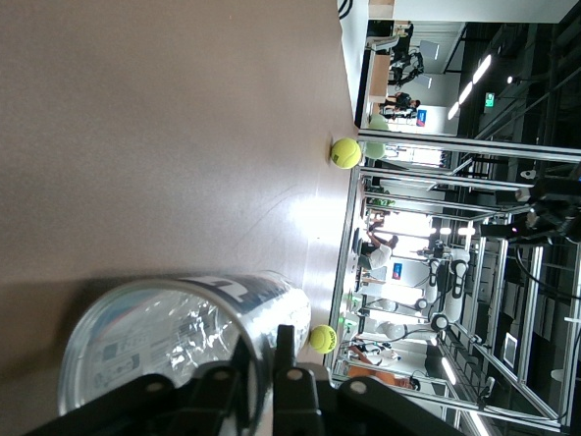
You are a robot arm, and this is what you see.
Of the point at (186, 69) and the point at (33, 354), the one farther from the camera is the point at (186, 69).
As far as I can tell, the point at (185, 35) is 20.4 cm from the camera.
Of the point at (184, 338) and the point at (201, 415), the more distant from the viewpoint is the point at (184, 338).
The 3D distance between the point at (186, 69) and the point at (185, 35) comes to 1.7 cm.
From the viewpoint of this photo, the point at (79, 122) is 14.0 cm away.
The point at (3, 423) appears at a camera distance of 12.7 cm.
A straight line from the point at (79, 122) to the point at (201, 415) would be 11.2 cm long.
The real-world distance between the point at (33, 354) and the point at (3, 423) is approximately 2.2 cm.
